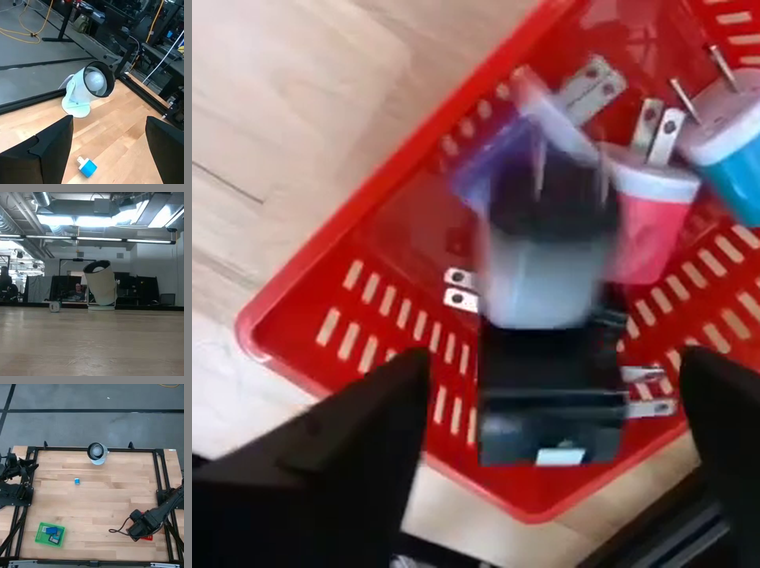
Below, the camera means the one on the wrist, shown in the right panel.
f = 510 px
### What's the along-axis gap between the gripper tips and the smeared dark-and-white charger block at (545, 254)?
1.1 cm

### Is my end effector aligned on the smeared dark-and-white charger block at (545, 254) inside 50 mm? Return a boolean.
true

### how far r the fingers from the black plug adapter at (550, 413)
1.6 cm

